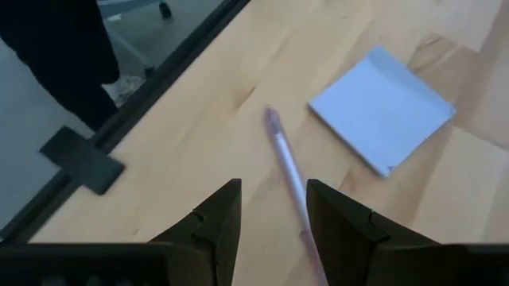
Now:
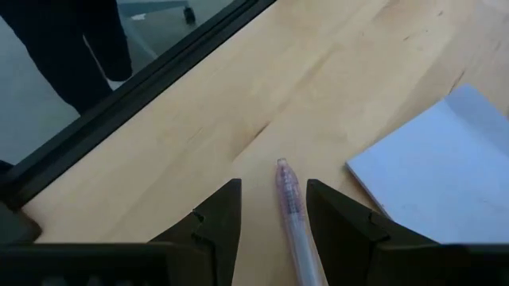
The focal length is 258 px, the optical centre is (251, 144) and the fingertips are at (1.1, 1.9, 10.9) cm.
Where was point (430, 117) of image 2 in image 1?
[359, 70]
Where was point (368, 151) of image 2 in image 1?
[324, 93]
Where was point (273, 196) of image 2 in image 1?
[265, 132]
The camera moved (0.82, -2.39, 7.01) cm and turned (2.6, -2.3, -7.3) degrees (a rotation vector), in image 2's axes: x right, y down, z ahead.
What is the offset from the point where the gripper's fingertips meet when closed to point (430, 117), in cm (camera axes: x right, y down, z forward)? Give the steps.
In image 1: (359, 70)
Lens distortion: small
With the camera's turn undone = (359, 70) rotated by (-2.6, 2.3, 7.3) degrees = (378, 96)
Shift in x = 378 − 430 = -52 px
Pixels from centre = 378 − 251 = 127 px
Depth = (focal length × move right − pixels from centre × move ahead) / shift = (258 × 0.82 − 127 × 7.01) / (-52) = (211.56 − 890.27) / (-52) = -678.71 / (-52) = 13.1 cm
Right of the camera = (x − centre x) × depth / focal length = (430 − 251) × 13.1 / 258 = 9.1 cm
Down from the camera = (y − centre y) × depth / focal length = (117 − 144) × 13.1 / 258 = -1.4 cm
From the fingertips = (right, down, depth) − fingertips = (9.1, -1.4, 13.1) − (1.1, 1.9, 10.9) = (8.0, -3.3, 2.2) cm
Between the fingers? no
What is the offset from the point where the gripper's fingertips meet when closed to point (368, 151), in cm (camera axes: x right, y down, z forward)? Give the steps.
In image 1: (324, 93)
Lens distortion: small
With the camera's turn undone = (324, 93) rotated by (-2.6, 2.3, 7.3) degrees = (340, 115)
Shift in y = 115 − 151 = -36 px
Pixels from centre = 115 − 144 = -29 px
Depth = (focal length × move down − pixels from centre × move ahead) / shift = (258 × (-2.39) − (-29) × 7.01) / (-36) = (-616.62 − (-203.29)) / (-36) = -413.33 / (-36) = 11.5 cm
Right of the camera = (x − centre x) × depth / focal length = (368 − 251) × 11.5 / 258 = 5.2 cm
Down from the camera = (y − centre y) × depth / focal length = (151 − 144) × 11.5 / 258 = 0.3 cm
From the fingertips = (right, down, depth) − fingertips = (5.2, 0.3, 11.5) − (1.1, 1.9, 10.9) = (4.1, -1.6, 0.6) cm
Between the fingers? maybe
